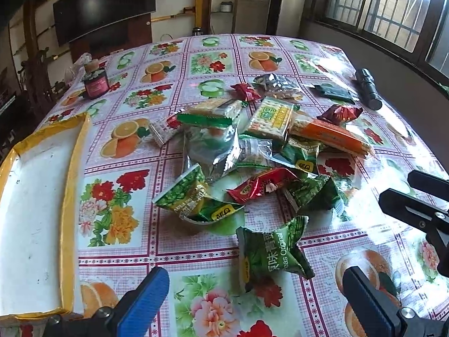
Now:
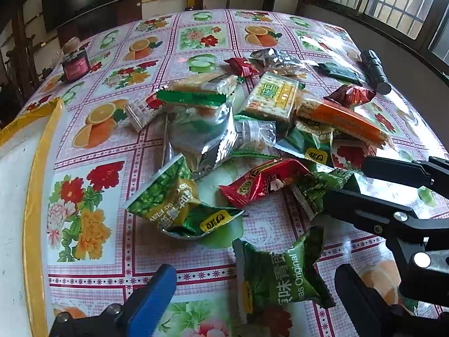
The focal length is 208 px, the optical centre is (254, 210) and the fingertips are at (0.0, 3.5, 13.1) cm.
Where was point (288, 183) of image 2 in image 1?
[280, 187]
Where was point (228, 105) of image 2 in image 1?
[234, 126]
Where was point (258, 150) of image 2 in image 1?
[257, 162]
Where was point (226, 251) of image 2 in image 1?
[231, 237]
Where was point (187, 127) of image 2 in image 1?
[201, 144]
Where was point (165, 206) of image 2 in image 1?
[186, 200]
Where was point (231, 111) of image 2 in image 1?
[236, 131]
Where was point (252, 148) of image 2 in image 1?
[253, 161]
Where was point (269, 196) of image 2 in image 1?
[265, 197]
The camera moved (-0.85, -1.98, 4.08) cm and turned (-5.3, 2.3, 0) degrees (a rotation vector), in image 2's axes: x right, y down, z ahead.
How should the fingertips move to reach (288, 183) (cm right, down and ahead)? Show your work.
In image 1: (280, 187)
Lens distortion: small
With the camera's turn undone = (280, 187) rotated by (5.3, -2.3, 0) degrees = (272, 167)
Parallax in x = 272 − 288 = -16 px
Pixels from centre = 272 − 254 = 18 px
Depth = (focal length × move right − pixels from centre × move ahead) / parallax = (208 × (-0.85) − 18 × 4.08) / (-16) = (-176.8 − 73.44) / (-16) = -250.24 / (-16) = 15.6 cm
Right of the camera = (x − centre x) × depth / focal length = (288 − 254) × 15.6 / 208 = 2.5 cm
Down from the camera = (y − centre y) × depth / focal length = (183 − 210) × 15.6 / 208 = -2.0 cm
From the fingertips = (right, down, depth) − fingertips = (2.5, -2.0, 15.6) − (0.0, 3.5, 13.1) = (2.5, -5.5, 2.5) cm
Between the fingers? no
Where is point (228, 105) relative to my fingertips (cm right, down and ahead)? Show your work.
In image 1: (234, 126)
Lens distortion: too large to triangulate
Depth ≈ 17.5 cm
Right of the camera ≈ -2.5 cm
Down from the camera ≈ -9.8 cm
From the fingertips = (right, down, depth) − fingertips = (-2.5, -9.8, 17.5) − (0.0, 3.5, 13.1) = (-2.5, -13.3, 4.4) cm
Between the fingers? no
